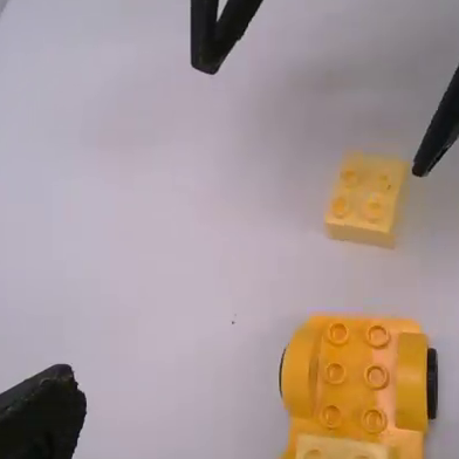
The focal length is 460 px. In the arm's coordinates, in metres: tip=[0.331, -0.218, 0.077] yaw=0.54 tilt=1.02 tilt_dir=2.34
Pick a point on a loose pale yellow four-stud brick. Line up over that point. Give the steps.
Loose pale yellow four-stud brick: pixel (364, 209)
Going straight down, the gripper lands at: (383, 432)
Offset right in the image ≈ 0.000 m
Offset up in the image ≈ 0.094 m
Image right, in the arm's axes = (cos(yaw), sin(yaw)) = (cos(0.54), sin(0.54)) = (0.858, 0.514)
Image up, in the arm's axes = (-sin(yaw), cos(yaw)) = (-0.514, 0.858)
Move = offset right * image right + offset up * image up = 0.000 * (0.858, 0.514) + 0.094 * (-0.514, 0.858) = (-0.048, 0.081) m
Target = tip + move = (0.331, -0.218) + (-0.048, 0.081) = (0.283, -0.137) m
Length of the move = sqrt((-0.048)^2 + 0.081^2) = 0.094 m
Lined up to begin with (within 0.02 m)? 0.094 >= 0.02, so no
